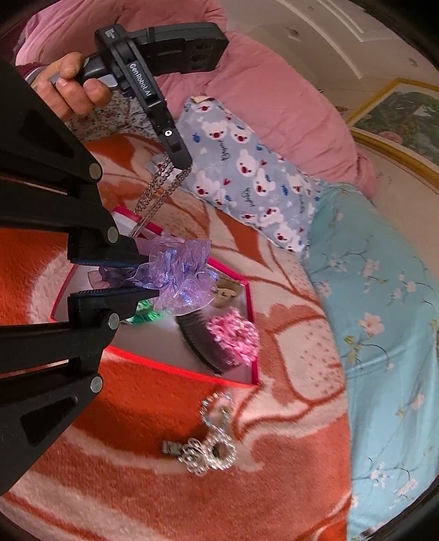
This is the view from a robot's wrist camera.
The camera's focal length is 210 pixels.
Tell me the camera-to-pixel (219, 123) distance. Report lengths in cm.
45.3

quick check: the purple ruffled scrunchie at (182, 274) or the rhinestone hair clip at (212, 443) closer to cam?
purple ruffled scrunchie

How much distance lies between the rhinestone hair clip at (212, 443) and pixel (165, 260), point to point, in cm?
24.2

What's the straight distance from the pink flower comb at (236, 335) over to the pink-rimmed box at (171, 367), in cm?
12.4

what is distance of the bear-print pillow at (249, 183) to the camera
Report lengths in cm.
51.0

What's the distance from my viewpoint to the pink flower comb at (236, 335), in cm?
30.4

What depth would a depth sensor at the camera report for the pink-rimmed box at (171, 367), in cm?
21.2

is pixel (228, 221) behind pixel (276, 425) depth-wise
yes

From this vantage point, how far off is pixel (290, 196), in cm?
54.8

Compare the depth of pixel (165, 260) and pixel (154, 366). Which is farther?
pixel (154, 366)

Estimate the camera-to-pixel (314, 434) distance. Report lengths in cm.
26.8

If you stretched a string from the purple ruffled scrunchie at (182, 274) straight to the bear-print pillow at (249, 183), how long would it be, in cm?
48.0

